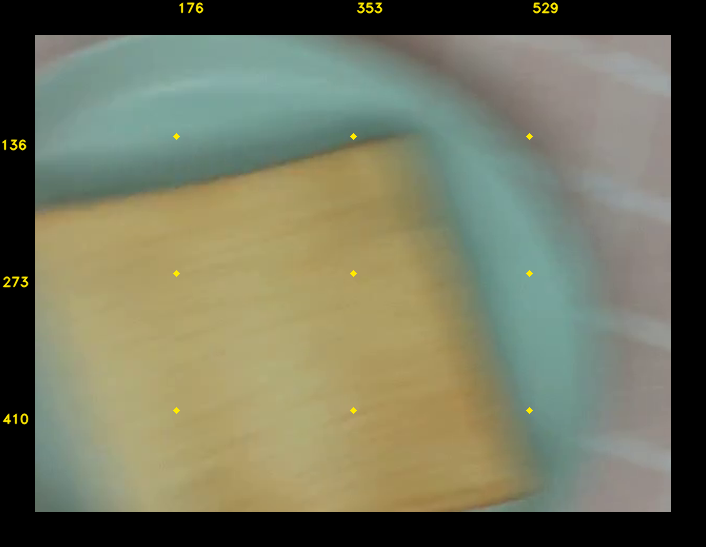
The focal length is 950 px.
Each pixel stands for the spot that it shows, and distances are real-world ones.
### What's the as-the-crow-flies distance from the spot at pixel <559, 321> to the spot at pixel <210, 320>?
The distance of the spot at pixel <559, 321> from the spot at pixel <210, 320> is about 10.6 centimetres.

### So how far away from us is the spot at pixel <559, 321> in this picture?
The range from the camera to the spot at pixel <559, 321> is 29.4 centimetres.

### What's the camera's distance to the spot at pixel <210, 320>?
The spot at pixel <210, 320> sits 27.2 centimetres from the camera.

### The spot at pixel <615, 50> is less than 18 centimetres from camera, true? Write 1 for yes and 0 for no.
0

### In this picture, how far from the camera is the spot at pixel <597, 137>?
The depth of the spot at pixel <597, 137> is 30.7 centimetres.

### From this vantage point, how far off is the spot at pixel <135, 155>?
The image puts the spot at pixel <135, 155> at a depth of 29.4 centimetres.

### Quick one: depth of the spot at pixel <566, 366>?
From where the picture was taken, the spot at pixel <566, 366> is about 29.3 centimetres away.

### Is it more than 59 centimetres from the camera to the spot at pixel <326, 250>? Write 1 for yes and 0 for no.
0

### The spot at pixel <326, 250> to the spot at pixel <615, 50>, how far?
The straight-line distance between the spot at pixel <326, 250> and the spot at pixel <615, 50> is 11.9 centimetres.

